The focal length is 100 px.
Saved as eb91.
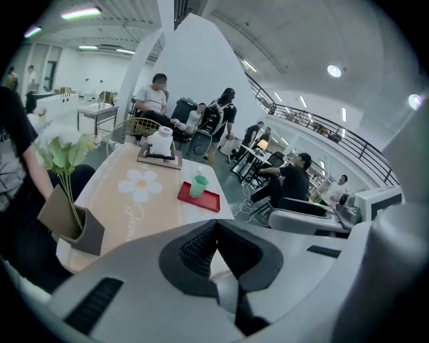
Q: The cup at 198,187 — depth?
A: 402mm
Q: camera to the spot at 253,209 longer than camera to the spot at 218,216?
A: yes
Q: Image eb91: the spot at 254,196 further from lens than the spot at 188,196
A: yes
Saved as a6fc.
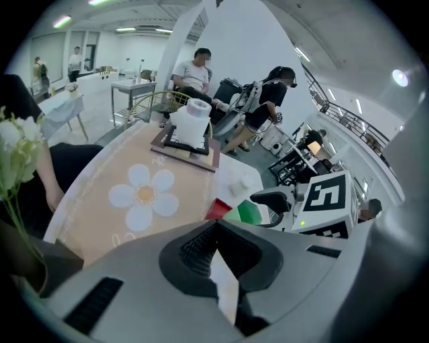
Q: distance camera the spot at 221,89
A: 1852mm
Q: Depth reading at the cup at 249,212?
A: 198mm
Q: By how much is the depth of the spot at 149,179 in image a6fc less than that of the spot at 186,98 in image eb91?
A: 1977mm
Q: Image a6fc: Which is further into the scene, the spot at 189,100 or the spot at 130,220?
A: the spot at 189,100
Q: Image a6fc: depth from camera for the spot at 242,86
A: 1753mm
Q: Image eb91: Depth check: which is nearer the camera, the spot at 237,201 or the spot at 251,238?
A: the spot at 251,238
